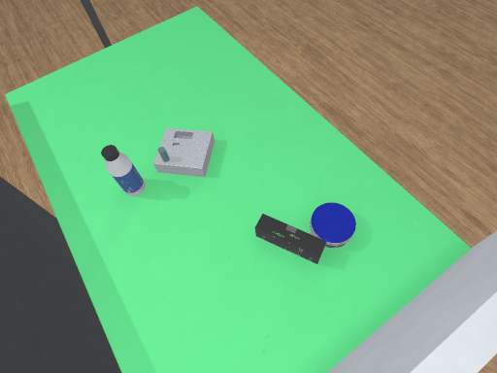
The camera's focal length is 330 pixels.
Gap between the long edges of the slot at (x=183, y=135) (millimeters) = 20
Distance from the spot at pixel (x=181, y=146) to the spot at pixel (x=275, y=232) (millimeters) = 301
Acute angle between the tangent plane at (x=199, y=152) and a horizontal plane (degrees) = 0
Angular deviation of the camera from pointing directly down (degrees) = 31
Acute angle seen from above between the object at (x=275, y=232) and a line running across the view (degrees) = 28
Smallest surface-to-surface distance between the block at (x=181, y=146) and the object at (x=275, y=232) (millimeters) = 174
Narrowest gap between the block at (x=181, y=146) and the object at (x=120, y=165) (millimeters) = 37
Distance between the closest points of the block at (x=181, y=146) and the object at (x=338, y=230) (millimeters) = 254
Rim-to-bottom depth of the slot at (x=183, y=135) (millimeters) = 16
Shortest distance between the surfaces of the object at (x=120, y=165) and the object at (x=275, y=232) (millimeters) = 277
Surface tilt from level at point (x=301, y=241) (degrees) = 1
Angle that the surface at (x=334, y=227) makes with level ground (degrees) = 0
